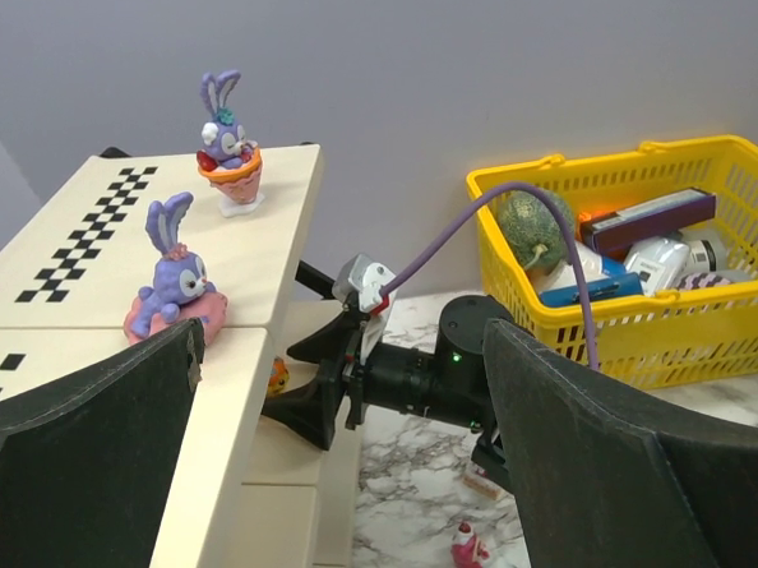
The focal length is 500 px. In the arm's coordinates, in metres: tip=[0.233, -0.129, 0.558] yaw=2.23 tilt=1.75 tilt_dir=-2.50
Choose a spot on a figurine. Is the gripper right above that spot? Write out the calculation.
Figurine: pixel (230, 162)
Going straight down, the gripper lands at: (369, 505)
Offset right in the picture ≈ -0.100 m
Offset up in the picture ≈ 0.241 m
Picture right, in the arm's axes = (cos(yaw), sin(yaw)) = (cos(2.23), sin(2.23)) = (-0.612, 0.790)
Picture up, in the arm's axes = (-sin(yaw), cos(yaw)) = (-0.790, -0.612)
Move = offset right * picture right + offset up * picture up = -0.100 * (-0.612, 0.790) + 0.241 * (-0.790, -0.612) = (-0.129, -0.226) m
New position = tip + move = (0.233, -0.129) + (-0.129, -0.226) = (0.104, -0.355) m
Length of the move = sqrt((-0.129)^2 + (-0.226)^2) = 0.260 m
Lined up (within 0.02 m)? 0.260 >= 0.02, so no
